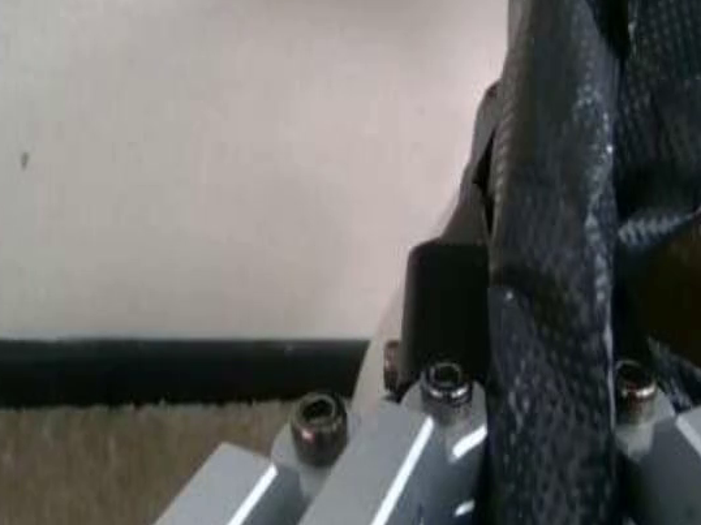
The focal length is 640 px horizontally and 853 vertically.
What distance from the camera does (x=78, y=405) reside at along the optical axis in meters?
0.511

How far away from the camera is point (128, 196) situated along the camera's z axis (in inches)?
15.94

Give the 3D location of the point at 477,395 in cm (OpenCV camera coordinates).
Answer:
(2.1, 1.6, 10.4)

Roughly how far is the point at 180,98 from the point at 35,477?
242 mm

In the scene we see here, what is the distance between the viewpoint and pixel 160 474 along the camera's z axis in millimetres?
505

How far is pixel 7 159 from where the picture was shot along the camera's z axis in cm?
37.2

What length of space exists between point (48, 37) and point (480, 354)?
0.967 feet

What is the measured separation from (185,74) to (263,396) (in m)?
0.260

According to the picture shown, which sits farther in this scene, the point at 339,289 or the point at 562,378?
the point at 339,289

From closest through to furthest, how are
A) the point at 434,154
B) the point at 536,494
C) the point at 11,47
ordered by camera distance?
1. the point at 536,494
2. the point at 11,47
3. the point at 434,154

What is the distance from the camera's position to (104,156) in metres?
0.383

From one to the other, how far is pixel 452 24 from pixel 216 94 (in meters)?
0.140

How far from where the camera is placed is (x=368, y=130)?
1.355 ft

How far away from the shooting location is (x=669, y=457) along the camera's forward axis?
3.31 inches

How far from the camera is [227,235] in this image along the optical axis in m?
0.444

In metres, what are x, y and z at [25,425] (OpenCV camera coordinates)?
(-0.227, 0.086, 0.494)

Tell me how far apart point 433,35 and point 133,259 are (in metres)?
0.223

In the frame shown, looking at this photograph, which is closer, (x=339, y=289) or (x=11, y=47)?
(x=11, y=47)

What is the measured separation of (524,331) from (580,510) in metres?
0.022

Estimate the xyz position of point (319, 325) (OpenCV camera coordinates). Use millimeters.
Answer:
(-22, 38, 533)

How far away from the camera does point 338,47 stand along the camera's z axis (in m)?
0.368

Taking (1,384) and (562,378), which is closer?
(562,378)

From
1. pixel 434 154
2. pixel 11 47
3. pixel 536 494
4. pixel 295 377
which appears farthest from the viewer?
pixel 295 377
